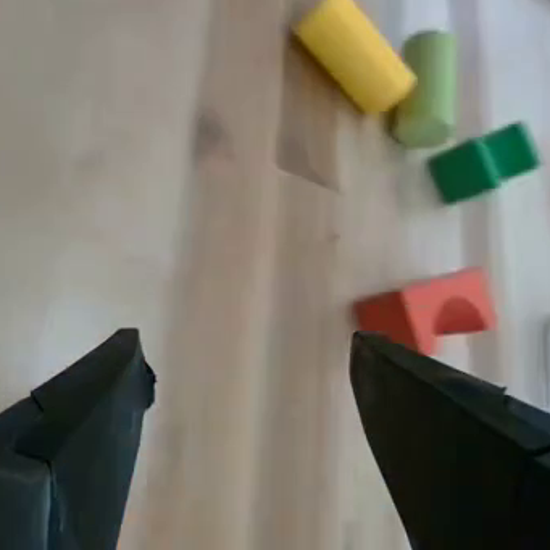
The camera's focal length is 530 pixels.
**Question:** The small yellow block: nearer than 0.44 m to the end effector's fingertips?
**Answer:** yes

